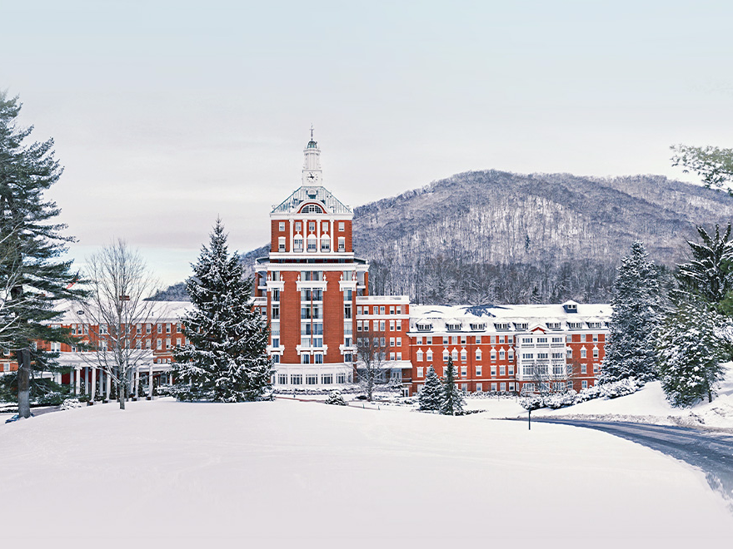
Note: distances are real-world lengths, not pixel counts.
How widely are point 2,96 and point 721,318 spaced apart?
104 feet

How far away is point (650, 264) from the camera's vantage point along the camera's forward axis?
2024 inches

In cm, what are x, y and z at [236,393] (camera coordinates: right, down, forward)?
(-644, 589, 3307)

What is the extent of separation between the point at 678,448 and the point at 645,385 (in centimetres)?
2076

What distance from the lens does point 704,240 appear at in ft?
119

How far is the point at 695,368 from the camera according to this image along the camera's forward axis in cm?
2514

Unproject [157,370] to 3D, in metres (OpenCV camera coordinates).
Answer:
(-22.55, 10.35, 71.45)

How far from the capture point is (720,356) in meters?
26.1

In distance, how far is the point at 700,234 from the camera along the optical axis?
35705 millimetres

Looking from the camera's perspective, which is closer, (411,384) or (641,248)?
(641,248)

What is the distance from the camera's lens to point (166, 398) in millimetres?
49172

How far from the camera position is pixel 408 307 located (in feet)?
247

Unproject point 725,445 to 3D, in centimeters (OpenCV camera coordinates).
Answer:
(852, 407, 1615)

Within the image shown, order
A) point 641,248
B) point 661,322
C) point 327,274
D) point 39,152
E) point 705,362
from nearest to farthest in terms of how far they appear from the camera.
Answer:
point 705,362 → point 39,152 → point 661,322 → point 641,248 → point 327,274

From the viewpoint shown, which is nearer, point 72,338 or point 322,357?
point 72,338

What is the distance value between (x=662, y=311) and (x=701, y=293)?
995 cm

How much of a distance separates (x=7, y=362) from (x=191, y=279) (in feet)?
144

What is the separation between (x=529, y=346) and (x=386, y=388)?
16.7 metres

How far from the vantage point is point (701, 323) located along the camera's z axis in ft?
87.4

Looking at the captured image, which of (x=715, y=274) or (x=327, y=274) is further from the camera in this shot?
(x=327, y=274)

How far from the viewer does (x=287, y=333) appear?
69.1 meters

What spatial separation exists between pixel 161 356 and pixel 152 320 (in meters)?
4.06

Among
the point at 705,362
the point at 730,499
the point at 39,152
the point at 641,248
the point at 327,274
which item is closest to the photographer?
the point at 730,499
